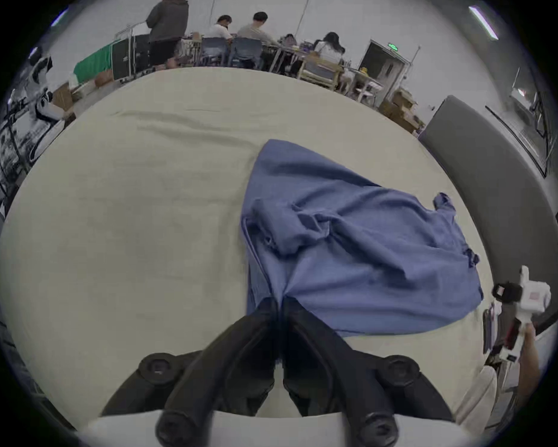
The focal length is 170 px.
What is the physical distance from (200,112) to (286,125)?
0.204 meters

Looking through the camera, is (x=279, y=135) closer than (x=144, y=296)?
No

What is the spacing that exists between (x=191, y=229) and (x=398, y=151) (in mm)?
698

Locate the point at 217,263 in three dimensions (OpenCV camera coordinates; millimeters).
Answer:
(-62, 40, 162)

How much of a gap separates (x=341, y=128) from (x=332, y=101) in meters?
0.349

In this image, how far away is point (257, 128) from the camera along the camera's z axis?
0.311 meters

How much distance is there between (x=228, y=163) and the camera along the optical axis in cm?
23.7

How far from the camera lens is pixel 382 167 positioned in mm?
367

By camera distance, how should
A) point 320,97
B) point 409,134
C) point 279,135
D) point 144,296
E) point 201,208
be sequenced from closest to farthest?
point 144,296
point 201,208
point 279,135
point 320,97
point 409,134

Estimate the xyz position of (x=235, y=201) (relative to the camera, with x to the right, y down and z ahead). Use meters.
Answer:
(-0.054, -0.028, 0.205)

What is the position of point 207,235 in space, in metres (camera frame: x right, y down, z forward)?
(-0.077, 0.013, 0.174)

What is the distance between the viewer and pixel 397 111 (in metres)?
3.573

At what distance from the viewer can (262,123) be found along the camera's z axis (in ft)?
1.077

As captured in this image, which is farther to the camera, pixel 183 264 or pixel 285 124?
pixel 285 124

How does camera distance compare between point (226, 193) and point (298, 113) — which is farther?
point (298, 113)

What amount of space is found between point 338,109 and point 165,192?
0.682 metres

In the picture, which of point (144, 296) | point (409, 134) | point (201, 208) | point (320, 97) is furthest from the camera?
point (409, 134)

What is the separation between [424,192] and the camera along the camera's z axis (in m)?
0.385

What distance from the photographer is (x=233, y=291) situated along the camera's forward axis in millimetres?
153

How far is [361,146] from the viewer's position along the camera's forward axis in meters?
0.397

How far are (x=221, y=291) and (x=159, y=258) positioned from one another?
0.243 ft

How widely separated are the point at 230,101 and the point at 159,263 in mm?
440

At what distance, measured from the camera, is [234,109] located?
1.138 feet
